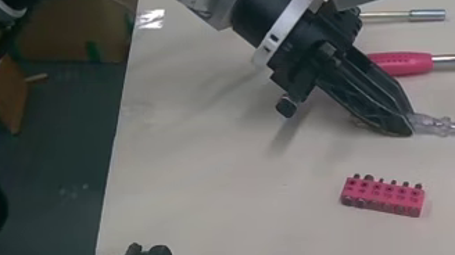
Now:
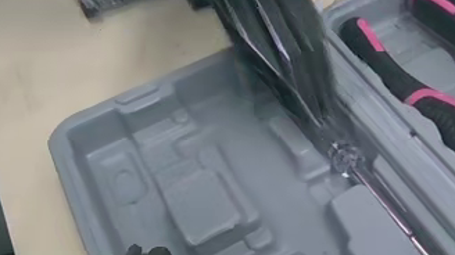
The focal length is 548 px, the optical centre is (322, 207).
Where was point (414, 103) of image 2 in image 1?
out of view
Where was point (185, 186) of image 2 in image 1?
out of view
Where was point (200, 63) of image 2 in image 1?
out of view
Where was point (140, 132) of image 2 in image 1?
out of view
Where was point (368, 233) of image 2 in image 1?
out of view
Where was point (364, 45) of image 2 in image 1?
out of view
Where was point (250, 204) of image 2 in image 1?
out of view
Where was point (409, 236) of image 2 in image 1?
out of view
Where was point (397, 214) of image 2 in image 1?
out of view
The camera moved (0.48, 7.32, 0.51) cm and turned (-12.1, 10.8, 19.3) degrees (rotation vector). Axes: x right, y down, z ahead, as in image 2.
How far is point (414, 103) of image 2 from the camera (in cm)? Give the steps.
Match in image 1: out of view, so can't triangulate
Estimated depth ≈ 22.8 cm
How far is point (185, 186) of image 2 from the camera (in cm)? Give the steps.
Match in image 1: out of view, so can't triangulate
Estimated depth ≈ 21.1 cm
